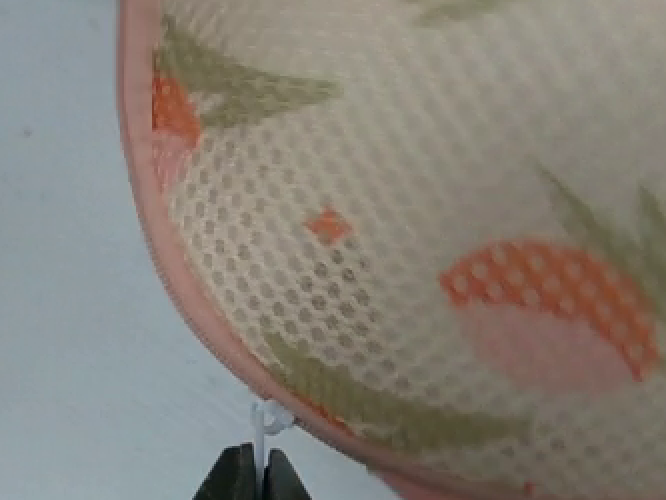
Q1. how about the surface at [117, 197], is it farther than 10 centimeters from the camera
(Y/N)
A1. Y

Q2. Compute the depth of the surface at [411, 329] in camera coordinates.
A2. 11.7 centimeters

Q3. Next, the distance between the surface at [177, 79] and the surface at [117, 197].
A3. 10.7 centimeters

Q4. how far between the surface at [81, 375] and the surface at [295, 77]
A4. 15.8 centimeters

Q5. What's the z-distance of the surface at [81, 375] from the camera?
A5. 24.2 centimeters

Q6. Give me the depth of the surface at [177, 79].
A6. 12.8 centimeters

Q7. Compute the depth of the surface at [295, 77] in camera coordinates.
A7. 11.9 centimeters

